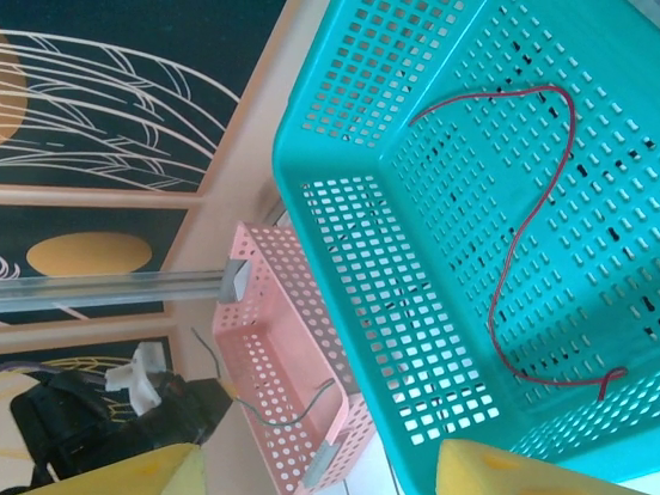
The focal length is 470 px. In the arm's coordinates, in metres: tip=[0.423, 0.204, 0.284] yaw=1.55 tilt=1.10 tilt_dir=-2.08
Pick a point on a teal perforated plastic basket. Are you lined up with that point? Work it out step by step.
Teal perforated plastic basket: at (370, 274)
Spot straight below the gripper: right of the image
Error right in the image ≈ -0.245 m
Error up in the image ≈ 0.040 m
Image right, in the arm's axes = (cos(yaw), sin(yaw)) = (cos(1.55), sin(1.55)) = (0.021, 1.000)
Image up, in the arm's axes = (-sin(yaw), cos(yaw)) = (-1.000, 0.021)
Move = error right × image right + error up × image up = -0.245 × (0.021, 1.000) + 0.040 × (-1.000, 0.021) = (-0.045, -0.244) m
Target = tip + move = (0.423, 0.204) + (-0.045, -0.244) = (0.378, -0.040) m
Distance to move = √((-0.045)² + (-0.244)²) = 0.248 m
Lined up (within 0.02 m)? 0.248 ≥ 0.02, so no
